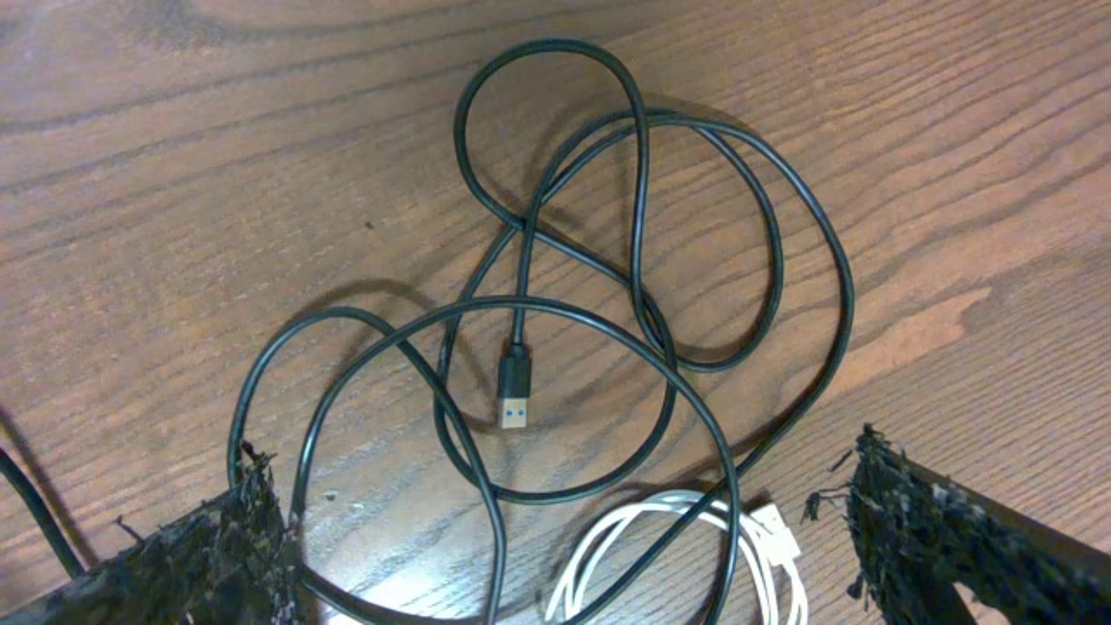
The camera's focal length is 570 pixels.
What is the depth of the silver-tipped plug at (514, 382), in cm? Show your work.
Real size ≈ 3.7 cm
Edges: (514, 342), (514, 427)
Size in the image = 427 − 342 = 85 px
Distance from the camera = focal length × real size ÷ size in the image = 570 × 3.7 ÷ 85 = 24.8 cm
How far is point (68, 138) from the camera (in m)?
0.23
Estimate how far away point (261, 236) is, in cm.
24.1
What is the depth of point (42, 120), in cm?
23.4
